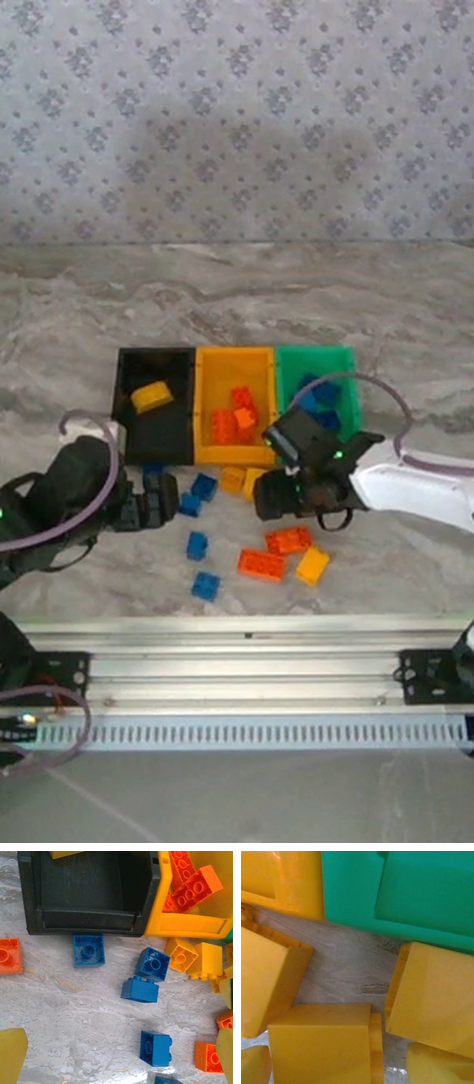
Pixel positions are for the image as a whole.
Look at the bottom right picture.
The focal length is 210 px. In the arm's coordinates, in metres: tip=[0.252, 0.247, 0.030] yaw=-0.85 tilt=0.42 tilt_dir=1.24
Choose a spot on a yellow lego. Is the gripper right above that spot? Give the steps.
Yellow lego: pixel (324, 1052)
Spot straight below the gripper: (338, 1054)
Error right in the image ≈ -0.001 m
Error up in the image ≈ 0.009 m
Image right, in the arm's axes = (cos(yaw), sin(yaw)) = (cos(-0.85), sin(-0.85)) = (0.660, -0.751)
Image up, in the arm's axes = (-sin(yaw), cos(yaw)) = (0.751, 0.660)
Move = error right × image right + error up × image up = -0.001 × (0.660, -0.751) + 0.009 × (0.751, 0.660) = (0.006, 0.007) m
Target = tip + move = (0.252, 0.247) + (0.006, 0.007) = (0.258, 0.254) m
Length of the move = √(0.006² + 0.007²) = 0.009 m
Lined up (within 0.02 m)? 0.009 < 0.02, so yes
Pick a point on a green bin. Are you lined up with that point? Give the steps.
Green bin: pixel (422, 892)
Spot straight below the gripper: (338, 1054)
Error right in the image ≈ 0.029 m
Error up in the image ≈ 0.059 m
Image right, in the arm's axes = (cos(yaw), sin(yaw)) = (cos(-0.85), sin(-0.85)) = (0.660, -0.751)
Image up, in the arm's axes = (-sin(yaw), cos(yaw)) = (0.751, 0.660)
Move = error right × image right + error up × image up = 0.029 × (0.660, -0.751) + 0.059 × (0.751, 0.660) = (0.063, 0.017) m
Target = tip + move = (0.252, 0.247) + (0.063, 0.017) = (0.315, 0.264) m
Length of the move = √(0.063² + 0.017²) = 0.065 m
Lined up (within 0.02 m)? 0.065 ≥ 0.02, so no
